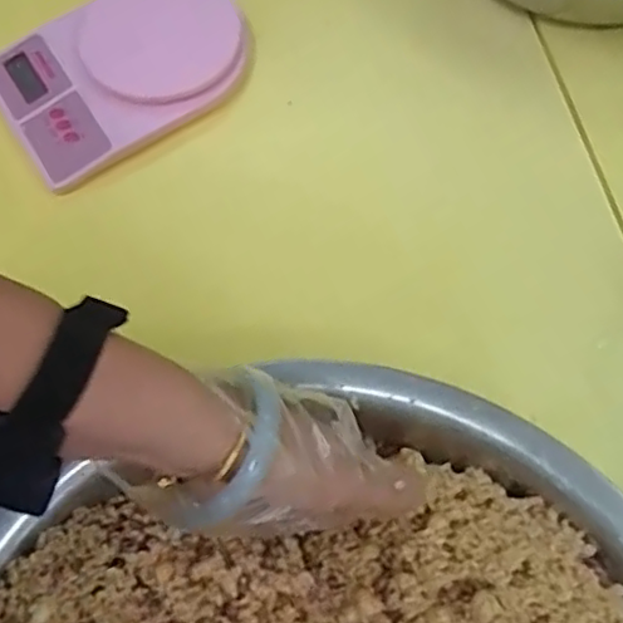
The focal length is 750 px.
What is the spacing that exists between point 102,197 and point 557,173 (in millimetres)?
376

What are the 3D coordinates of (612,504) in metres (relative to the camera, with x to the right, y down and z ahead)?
(0.149, 0.096, 0.406)

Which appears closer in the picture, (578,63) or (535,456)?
(535,456)

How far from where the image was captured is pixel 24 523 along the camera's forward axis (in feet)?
1.283

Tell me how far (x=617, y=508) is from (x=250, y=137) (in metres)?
0.387

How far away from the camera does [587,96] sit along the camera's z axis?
25.73 inches

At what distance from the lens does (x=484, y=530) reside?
39.7 centimetres

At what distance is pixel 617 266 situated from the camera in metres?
0.624

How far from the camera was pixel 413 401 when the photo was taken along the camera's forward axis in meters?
0.418

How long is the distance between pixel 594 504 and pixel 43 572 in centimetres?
28.3

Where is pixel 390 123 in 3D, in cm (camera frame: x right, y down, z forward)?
(6.3, -16.2, 64.3)

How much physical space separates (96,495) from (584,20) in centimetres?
55.6

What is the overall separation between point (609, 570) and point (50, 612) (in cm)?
28.4

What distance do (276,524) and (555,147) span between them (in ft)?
1.452

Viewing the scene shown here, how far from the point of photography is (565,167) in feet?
2.103

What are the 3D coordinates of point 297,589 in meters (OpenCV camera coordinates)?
(-0.011, 0.144, 0.400)

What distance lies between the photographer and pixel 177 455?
330mm

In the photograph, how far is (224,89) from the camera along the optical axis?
24.47 inches

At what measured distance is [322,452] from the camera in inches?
13.80
